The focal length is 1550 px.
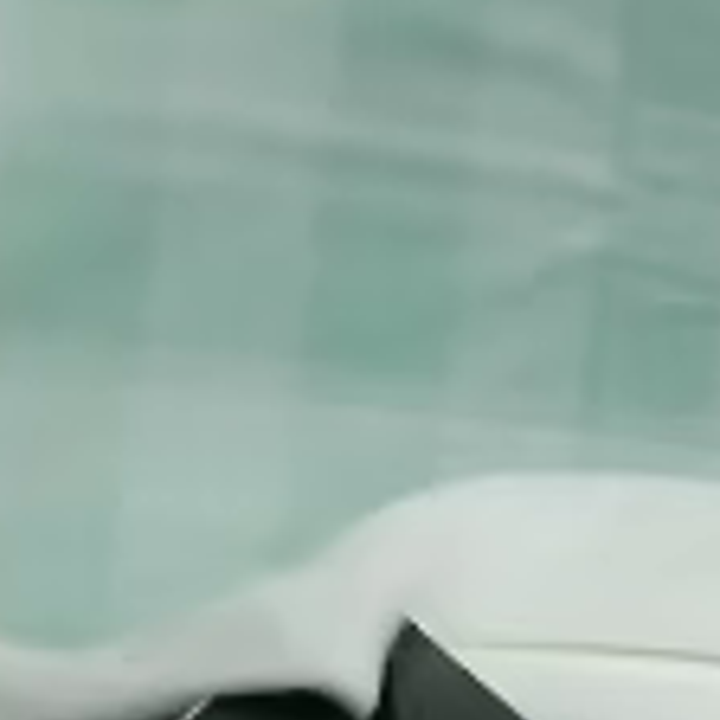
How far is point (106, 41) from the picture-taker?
0.368 m

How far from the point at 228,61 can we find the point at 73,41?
0.037m

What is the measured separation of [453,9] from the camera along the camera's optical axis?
39.6 centimetres

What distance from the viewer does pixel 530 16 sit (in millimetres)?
402

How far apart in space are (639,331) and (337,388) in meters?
0.086

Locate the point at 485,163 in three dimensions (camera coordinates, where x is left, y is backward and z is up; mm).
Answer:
(-32, -399, 50)

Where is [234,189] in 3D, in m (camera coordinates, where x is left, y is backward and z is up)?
(0.030, -0.378, 0.041)

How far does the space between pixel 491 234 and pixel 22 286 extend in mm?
120

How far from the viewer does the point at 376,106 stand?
39.0 centimetres

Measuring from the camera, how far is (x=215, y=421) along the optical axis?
37.7cm

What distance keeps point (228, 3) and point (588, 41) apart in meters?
0.097

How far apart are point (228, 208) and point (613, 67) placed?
0.112 metres

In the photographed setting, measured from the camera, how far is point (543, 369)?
406mm

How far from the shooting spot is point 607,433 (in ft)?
1.354

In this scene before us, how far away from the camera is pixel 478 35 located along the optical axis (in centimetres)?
39.8

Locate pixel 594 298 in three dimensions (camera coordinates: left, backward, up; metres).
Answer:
(-0.062, -0.410, 0.016)

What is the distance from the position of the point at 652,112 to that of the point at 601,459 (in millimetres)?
94

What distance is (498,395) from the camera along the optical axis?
402 millimetres
